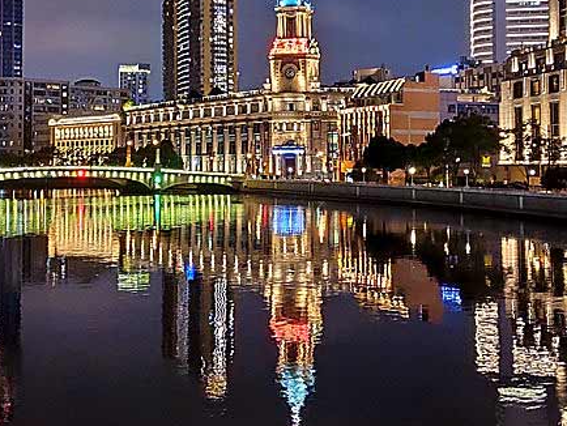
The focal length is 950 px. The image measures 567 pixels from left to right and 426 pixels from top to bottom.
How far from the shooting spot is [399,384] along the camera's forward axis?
1589 cm

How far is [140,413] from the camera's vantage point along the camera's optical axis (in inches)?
561

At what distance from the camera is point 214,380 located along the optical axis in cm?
1627

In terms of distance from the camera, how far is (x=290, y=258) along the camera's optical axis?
37895 millimetres

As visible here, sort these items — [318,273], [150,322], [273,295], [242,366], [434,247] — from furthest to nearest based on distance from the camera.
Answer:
[434,247] > [318,273] > [273,295] > [150,322] > [242,366]

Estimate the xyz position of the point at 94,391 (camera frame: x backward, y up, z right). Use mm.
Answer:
(-15702, -2850, -3030)

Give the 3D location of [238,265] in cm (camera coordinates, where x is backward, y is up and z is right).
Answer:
(-3497, -191, -163)

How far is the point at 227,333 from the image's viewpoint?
67.7ft

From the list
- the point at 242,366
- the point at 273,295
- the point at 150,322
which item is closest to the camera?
the point at 242,366

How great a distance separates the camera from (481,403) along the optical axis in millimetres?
14454

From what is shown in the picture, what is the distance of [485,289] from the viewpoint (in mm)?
27088

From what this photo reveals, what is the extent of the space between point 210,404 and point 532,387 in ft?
16.6

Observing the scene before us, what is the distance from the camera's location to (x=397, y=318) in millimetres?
22540

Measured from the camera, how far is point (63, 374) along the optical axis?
17.0 m

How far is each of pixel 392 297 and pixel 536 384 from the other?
1091 cm

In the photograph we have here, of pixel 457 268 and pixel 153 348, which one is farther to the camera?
pixel 457 268

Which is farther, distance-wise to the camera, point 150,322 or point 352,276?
point 352,276

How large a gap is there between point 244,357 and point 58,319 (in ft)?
22.5

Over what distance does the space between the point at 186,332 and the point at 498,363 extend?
7064 mm

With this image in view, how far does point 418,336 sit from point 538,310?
4286 mm

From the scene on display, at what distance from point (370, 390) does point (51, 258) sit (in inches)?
1024

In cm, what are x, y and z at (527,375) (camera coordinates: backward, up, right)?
(-1598, -271, 408)
